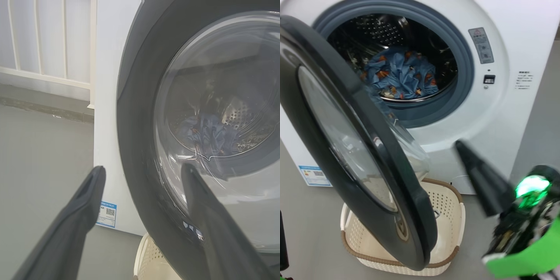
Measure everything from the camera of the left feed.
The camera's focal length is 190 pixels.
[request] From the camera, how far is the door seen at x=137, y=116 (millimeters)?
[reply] 379 millimeters
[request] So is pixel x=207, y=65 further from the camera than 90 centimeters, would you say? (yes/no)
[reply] no
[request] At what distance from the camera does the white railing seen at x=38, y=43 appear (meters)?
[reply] 1.03 meters
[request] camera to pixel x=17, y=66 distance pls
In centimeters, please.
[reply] 113 centimeters
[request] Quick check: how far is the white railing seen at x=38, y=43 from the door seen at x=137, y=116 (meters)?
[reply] 0.98 meters
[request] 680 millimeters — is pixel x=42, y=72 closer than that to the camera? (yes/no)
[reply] no
